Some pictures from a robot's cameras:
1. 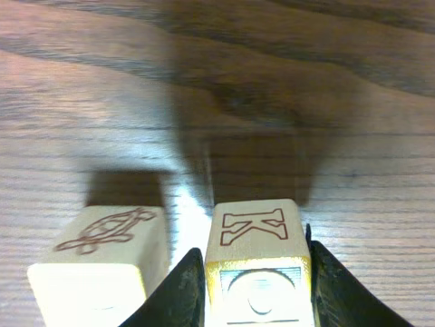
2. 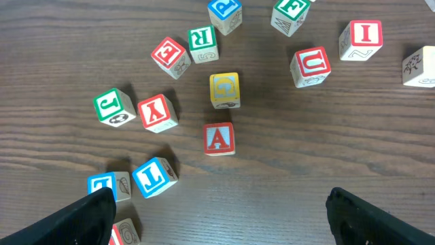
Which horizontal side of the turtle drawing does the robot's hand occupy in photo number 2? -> left
